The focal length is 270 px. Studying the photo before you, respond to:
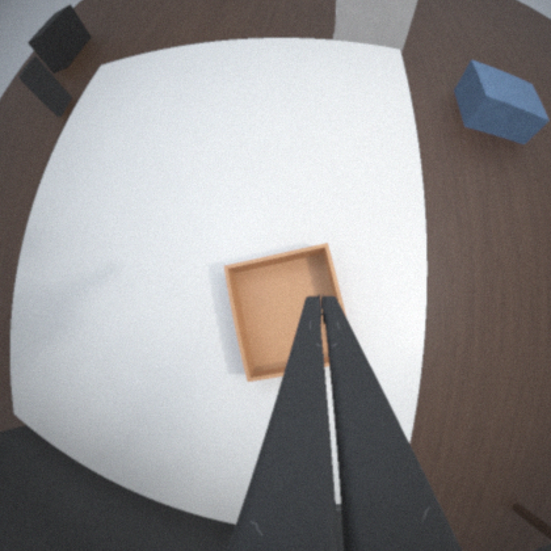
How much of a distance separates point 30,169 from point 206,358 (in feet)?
7.408

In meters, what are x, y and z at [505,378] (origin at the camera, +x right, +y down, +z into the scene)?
(1.071, 0.545, 0.922)

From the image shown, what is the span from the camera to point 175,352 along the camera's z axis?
45.2cm

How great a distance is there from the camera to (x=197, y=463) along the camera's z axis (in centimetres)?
41.9

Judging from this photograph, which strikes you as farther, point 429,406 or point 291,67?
point 429,406

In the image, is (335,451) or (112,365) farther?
(112,365)

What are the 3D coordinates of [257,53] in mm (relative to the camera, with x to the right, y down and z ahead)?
(-60, -562, 536)

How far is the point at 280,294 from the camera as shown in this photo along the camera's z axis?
44.3cm

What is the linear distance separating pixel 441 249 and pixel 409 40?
5.160 ft

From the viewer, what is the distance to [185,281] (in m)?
0.467

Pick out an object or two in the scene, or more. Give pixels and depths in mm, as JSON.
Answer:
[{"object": "tray", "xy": [277, 305], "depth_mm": 441}]

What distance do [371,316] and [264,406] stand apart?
0.231m

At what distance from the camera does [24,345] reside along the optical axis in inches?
19.51

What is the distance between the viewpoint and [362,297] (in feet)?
1.412

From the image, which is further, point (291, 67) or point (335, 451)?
point (291, 67)

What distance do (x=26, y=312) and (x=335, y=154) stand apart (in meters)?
0.835

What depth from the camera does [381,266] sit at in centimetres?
43.3

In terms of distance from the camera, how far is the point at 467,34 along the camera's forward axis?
1.213 meters
